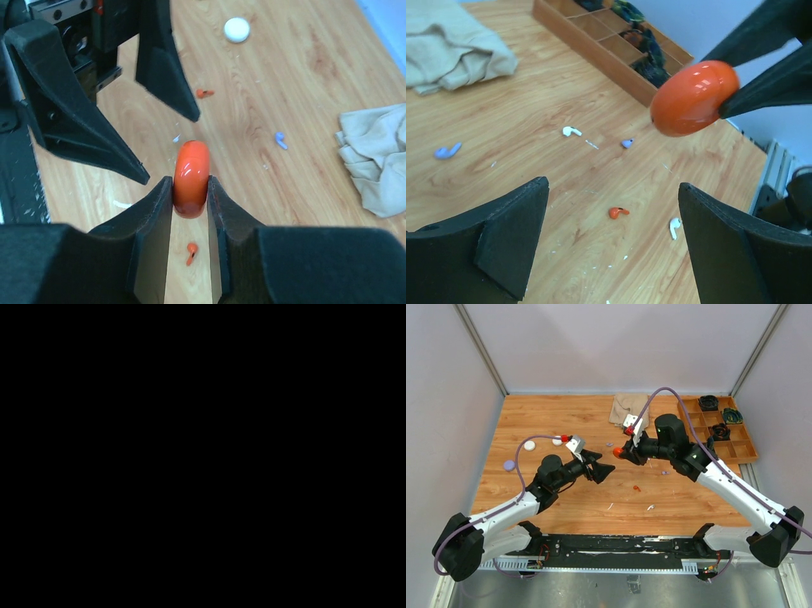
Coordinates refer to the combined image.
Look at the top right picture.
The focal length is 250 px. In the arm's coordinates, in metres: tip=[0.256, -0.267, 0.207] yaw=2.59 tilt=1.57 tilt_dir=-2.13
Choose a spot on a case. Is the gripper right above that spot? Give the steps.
Case: at (695, 98)
Where the gripper would land: (555, 268)
Error right in the image ≈ 0.018 m
Error up in the image ≈ 0.013 m
Image right, in the arm's axes = (cos(yaw), sin(yaw)) = (cos(2.59), sin(2.59)) = (-0.852, 0.524)
Image up, in the arm's axes = (-sin(yaw), cos(yaw)) = (-0.524, -0.852)
Move = error right · image right + error up · image up = 0.018 · (-0.852, 0.524) + 0.013 · (-0.524, -0.852) = (-0.022, -0.002) m
Goal = tip + move = (0.256, -0.267) + (-0.022, -0.002) = (0.234, -0.269) m
Distance to move = √((-0.022)² + (-0.002)²) = 0.022 m
Lined up (within 0.02 m)? 0.022 ≥ 0.02, so no
